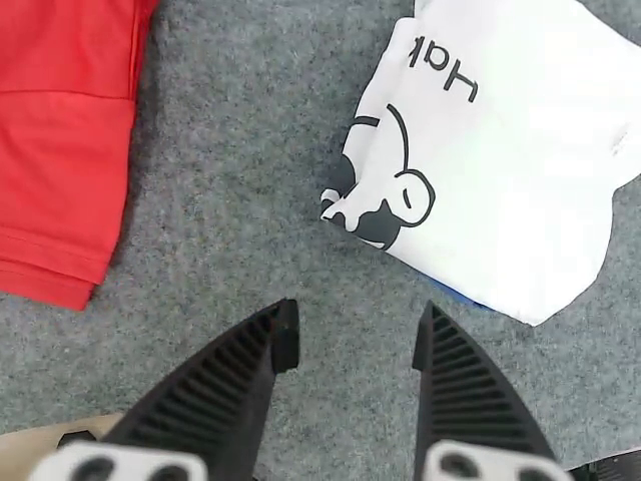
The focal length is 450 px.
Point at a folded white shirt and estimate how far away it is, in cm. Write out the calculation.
Location: (501, 151)
Endpoints: (368, 83), (616, 190)
Apparent span = sqrt((616 - 368)^2 + (190 - 83)^2) = 270 px
Physical span ≈ 14.0 cm
Depth = focal length * physical span / apparent span = 450 * 14.0 / 270 = 23.3 cm
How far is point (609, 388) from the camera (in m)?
0.31
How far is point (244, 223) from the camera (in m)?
0.26
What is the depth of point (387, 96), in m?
0.23
